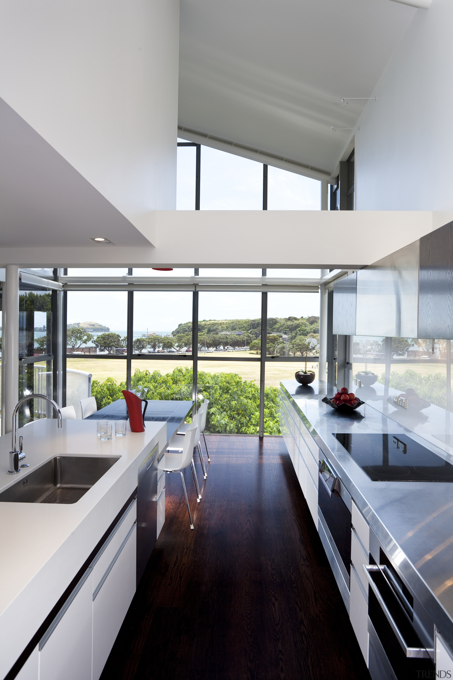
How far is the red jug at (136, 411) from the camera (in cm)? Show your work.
Edges: (128, 390), (138, 432)
Physical size ≈ 29.2 cm
Size in the image = √((138 − 128)² + (432 − 390)²) = 43 px
Focal length ≈ 380 px
Depth = focal length × physical size ÷ size in the image = 380 × 29.2 ÷ 43 = 258.0 cm
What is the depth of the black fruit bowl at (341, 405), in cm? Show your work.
Edges: (321, 399), (362, 404)
Physical size ≈ 37.4 cm
Size in the image = √((362 − 321)² + (404 − 399)²) = 41 px
Depth = focal length × physical size ÷ size in the image = 380 × 37.4 ÷ 41 = 346.6 cm
